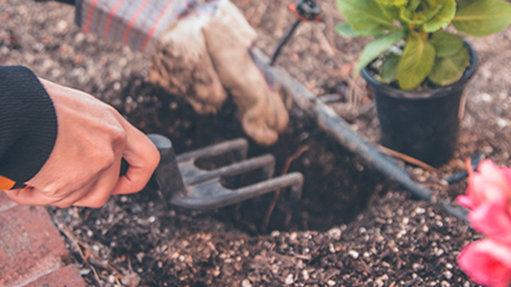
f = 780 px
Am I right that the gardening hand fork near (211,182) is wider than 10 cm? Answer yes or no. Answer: No
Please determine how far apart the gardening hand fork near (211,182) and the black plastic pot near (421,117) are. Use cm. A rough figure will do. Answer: Estimated: 26 cm.
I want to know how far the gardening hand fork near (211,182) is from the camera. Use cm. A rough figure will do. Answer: Close to 91 cm.
